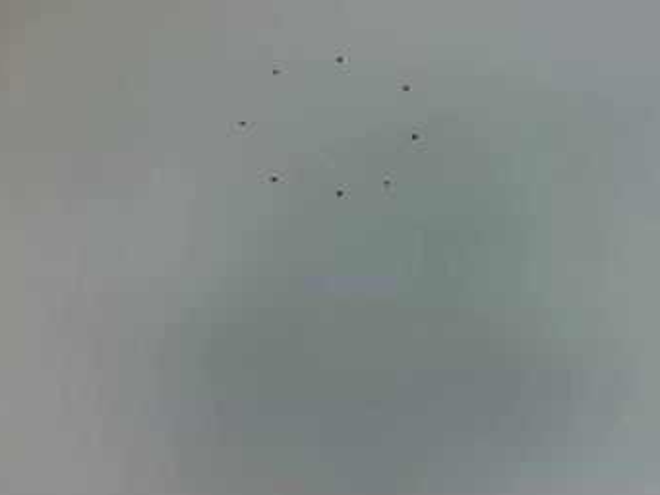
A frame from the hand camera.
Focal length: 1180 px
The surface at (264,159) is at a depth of 510 mm.
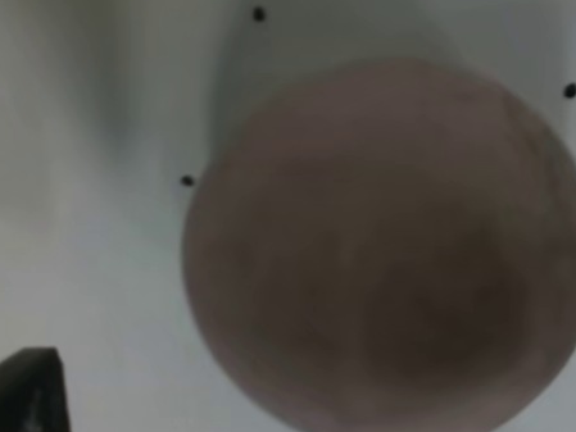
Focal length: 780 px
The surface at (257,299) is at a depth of 112 mm.
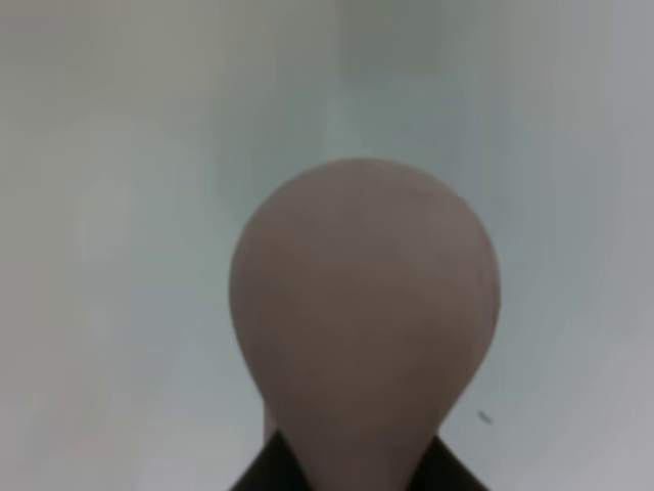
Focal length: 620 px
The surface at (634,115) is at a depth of 229 mm.
